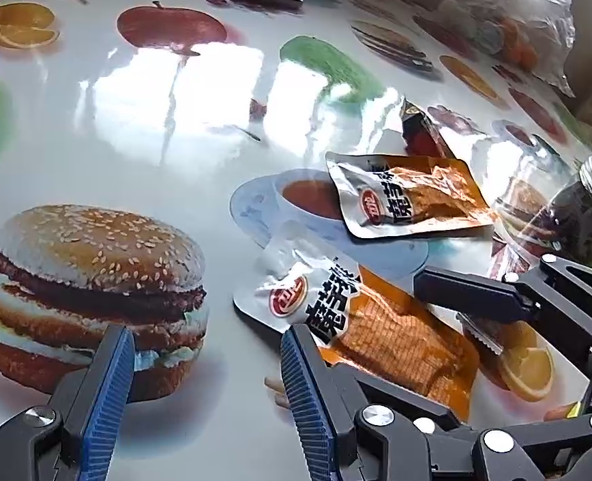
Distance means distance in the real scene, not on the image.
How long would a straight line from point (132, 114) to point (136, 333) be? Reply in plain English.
The distance is about 12cm.
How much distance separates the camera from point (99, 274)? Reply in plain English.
The depth is 15cm.
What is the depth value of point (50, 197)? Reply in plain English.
Point (50, 197) sits about 16cm away.
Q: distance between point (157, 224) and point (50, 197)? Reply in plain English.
5cm
